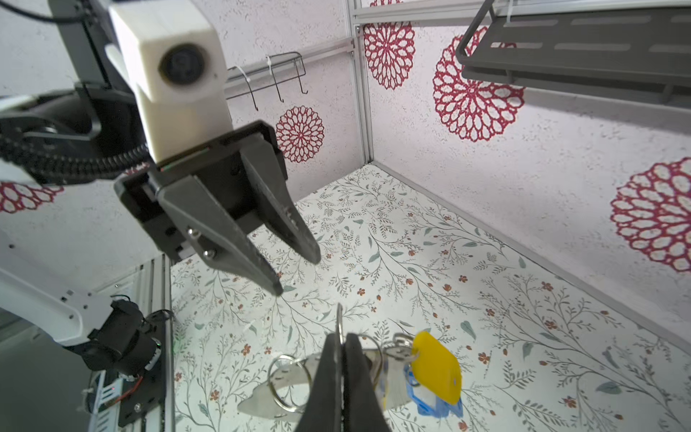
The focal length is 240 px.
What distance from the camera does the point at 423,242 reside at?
586mm

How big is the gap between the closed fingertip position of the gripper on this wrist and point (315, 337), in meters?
0.413

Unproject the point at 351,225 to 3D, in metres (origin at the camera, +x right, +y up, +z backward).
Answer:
(0.023, -0.040, -0.671)

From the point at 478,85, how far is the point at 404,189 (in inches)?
12.69

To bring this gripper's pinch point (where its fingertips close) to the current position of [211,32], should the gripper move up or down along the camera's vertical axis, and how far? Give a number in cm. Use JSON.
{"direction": "up", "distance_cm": 12.3}

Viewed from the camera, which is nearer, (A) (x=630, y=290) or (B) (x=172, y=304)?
(A) (x=630, y=290)

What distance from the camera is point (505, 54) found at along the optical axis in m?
0.357

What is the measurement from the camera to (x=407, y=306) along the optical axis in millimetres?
476

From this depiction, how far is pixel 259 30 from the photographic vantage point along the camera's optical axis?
598 mm

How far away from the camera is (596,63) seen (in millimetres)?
279

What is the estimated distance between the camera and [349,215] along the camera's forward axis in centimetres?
70.6

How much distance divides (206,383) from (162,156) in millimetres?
454

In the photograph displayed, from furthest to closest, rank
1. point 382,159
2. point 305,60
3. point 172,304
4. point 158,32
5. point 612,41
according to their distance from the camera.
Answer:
1. point 382,159
2. point 305,60
3. point 172,304
4. point 612,41
5. point 158,32

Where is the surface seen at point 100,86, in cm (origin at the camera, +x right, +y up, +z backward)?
(-18.0, 8.6, -17.9)

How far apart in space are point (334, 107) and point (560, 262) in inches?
27.67

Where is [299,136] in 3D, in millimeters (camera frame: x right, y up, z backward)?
(-142, 222, -781)

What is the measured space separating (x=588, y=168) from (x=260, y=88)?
715 millimetres

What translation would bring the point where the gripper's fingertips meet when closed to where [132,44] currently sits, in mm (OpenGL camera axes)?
(-82, 111, -1)

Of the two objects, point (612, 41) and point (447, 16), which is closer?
point (612, 41)

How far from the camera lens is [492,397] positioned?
0.356 m

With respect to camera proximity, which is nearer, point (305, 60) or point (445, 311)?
point (445, 311)

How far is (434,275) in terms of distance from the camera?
20.35 inches

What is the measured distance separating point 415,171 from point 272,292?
2.322ft

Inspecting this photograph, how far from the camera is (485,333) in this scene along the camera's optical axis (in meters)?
0.419

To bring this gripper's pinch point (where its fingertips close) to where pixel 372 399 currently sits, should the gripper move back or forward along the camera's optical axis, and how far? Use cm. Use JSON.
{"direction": "back", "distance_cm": 3.1}

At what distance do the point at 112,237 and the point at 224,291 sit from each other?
13.56 inches

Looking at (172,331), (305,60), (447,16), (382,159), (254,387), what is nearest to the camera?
(254,387)
